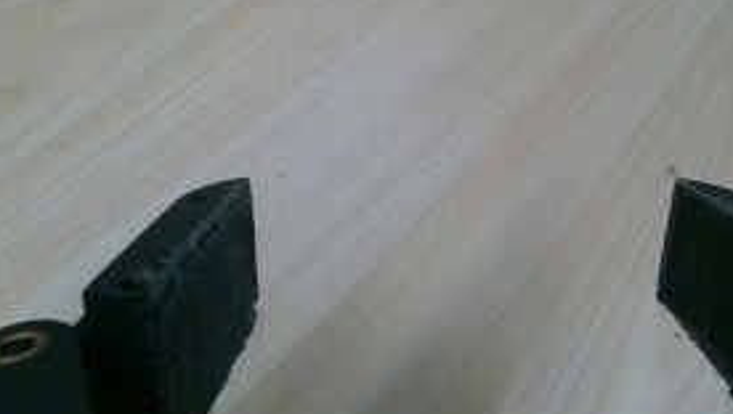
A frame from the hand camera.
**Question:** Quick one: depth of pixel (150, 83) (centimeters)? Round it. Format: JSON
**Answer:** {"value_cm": 16}

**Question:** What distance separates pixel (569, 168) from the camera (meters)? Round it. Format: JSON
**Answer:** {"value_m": 0.16}

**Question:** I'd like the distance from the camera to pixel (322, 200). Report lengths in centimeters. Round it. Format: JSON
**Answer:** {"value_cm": 15}

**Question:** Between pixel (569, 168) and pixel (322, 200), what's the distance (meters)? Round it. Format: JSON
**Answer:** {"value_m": 0.07}

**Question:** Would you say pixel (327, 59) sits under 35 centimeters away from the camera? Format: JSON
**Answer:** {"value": true}

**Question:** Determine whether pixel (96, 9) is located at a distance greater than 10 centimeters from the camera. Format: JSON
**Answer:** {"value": true}

